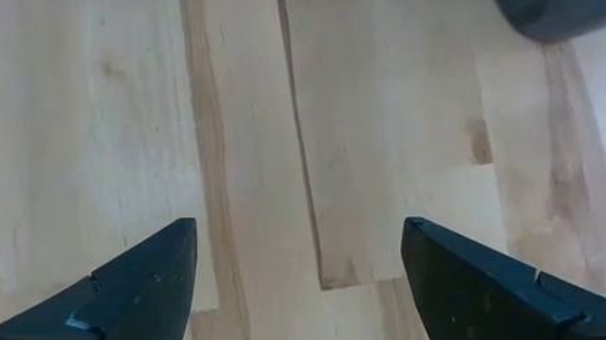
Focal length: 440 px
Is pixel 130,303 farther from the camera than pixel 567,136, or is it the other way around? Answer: pixel 567,136
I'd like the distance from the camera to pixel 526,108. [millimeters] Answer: roughly 212 mm
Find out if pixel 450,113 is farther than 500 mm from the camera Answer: no
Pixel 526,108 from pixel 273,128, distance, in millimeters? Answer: roughly 118 mm
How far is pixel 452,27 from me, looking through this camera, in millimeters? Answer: roughly 209 mm
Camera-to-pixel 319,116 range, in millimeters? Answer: roughly 196 mm
